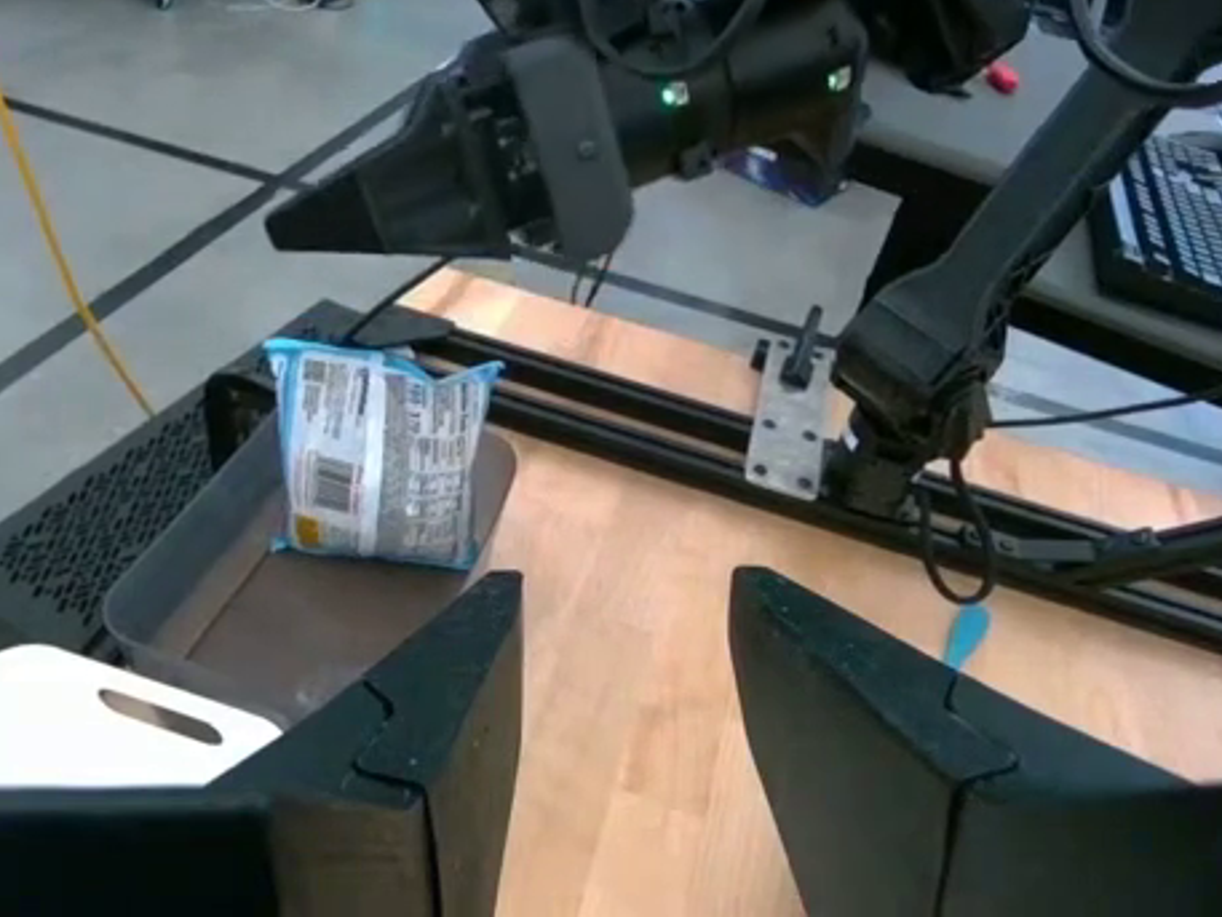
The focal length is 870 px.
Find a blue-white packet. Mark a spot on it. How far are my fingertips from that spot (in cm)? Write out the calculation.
Where the fingertips would meet: at (619, 596), depth ≈ 11.0 cm
Blue-white packet: at (381, 423), depth ≈ 44.5 cm
Ahead = object depth - fingertip depth = 44.5 - 11.0 = 33.5 cm
Right of the fingertips ≈ -9.1 cm
Down from the fingertips ≈ -3.0 cm
Distance = sqrt(ahead^2 + right^2 + down^2) = sqrt(33.5^2 + (-9.1)^2 + (-3.0)^2) = 34.8 cm
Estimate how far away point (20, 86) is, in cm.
295.5
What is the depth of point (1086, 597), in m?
0.558
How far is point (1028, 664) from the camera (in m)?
0.522
